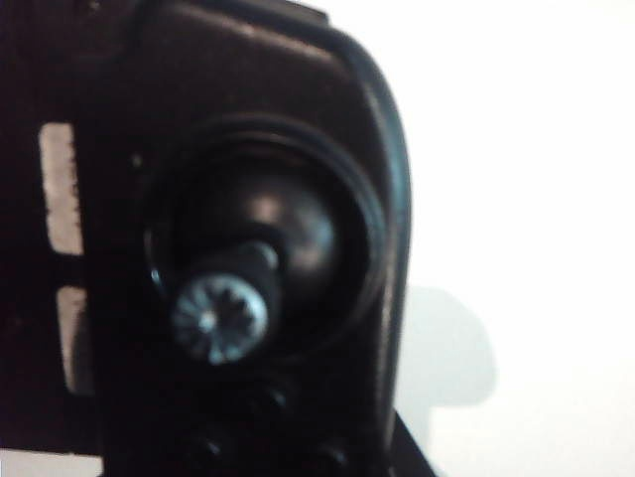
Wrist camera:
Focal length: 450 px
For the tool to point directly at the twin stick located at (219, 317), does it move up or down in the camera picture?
up
